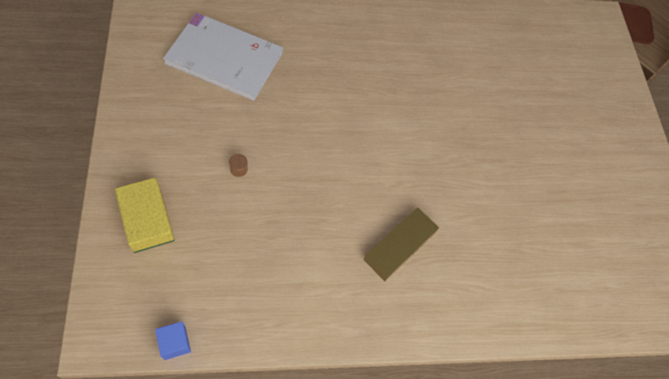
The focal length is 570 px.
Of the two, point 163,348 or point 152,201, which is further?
point 152,201

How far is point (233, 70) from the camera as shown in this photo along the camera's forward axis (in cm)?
102.6

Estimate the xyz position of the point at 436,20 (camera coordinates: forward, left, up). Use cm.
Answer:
(115.2, -20.7, 34.3)

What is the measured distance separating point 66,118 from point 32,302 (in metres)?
0.625

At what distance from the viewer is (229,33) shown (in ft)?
3.484

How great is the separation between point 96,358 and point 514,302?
2.086ft

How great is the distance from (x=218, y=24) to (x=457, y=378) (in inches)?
47.54

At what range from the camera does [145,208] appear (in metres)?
0.867

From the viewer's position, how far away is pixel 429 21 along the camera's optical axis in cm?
114.8

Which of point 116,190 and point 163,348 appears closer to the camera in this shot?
point 163,348

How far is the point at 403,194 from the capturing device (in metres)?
0.970

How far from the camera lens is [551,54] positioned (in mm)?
1146

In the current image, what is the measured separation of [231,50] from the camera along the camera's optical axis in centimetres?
104.5

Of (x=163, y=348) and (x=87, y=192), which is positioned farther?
(x=87, y=192)

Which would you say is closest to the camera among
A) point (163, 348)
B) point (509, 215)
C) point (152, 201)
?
point (163, 348)

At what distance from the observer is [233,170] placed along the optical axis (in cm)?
93.1

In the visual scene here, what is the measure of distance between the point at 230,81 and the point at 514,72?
550 mm

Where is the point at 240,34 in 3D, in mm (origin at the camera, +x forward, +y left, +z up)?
(1064, 177, 290)

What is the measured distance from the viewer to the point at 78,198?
5.863 ft

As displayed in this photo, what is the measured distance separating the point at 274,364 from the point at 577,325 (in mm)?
481

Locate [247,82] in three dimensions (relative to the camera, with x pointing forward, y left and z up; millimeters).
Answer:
(1018, 156, 192)

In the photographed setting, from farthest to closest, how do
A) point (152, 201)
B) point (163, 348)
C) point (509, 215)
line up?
1. point (509, 215)
2. point (152, 201)
3. point (163, 348)

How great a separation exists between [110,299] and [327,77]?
536mm
